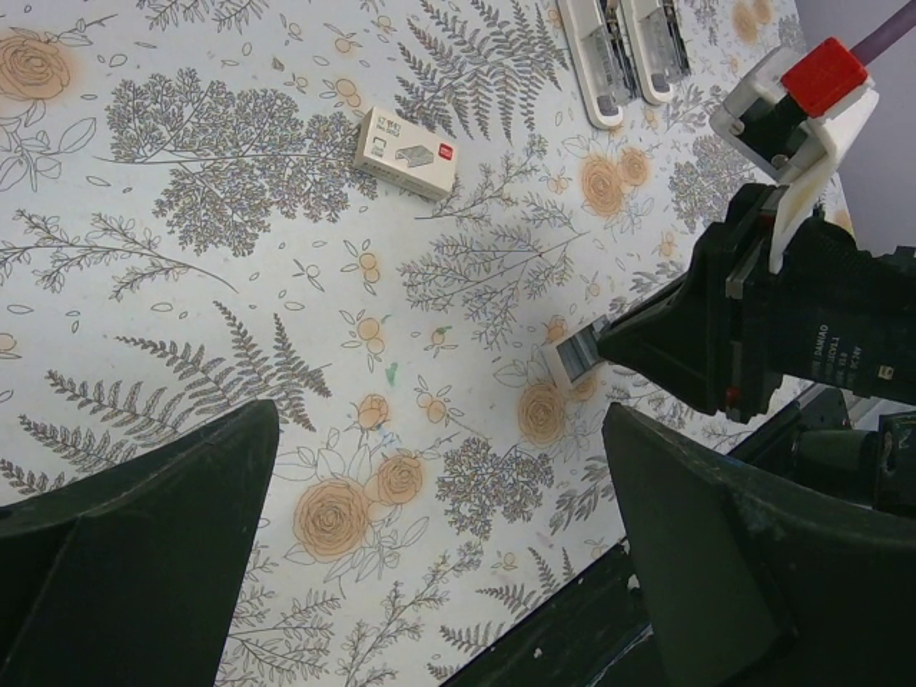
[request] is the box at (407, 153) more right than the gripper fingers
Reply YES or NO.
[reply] NO
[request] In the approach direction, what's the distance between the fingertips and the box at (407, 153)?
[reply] 19.3 cm
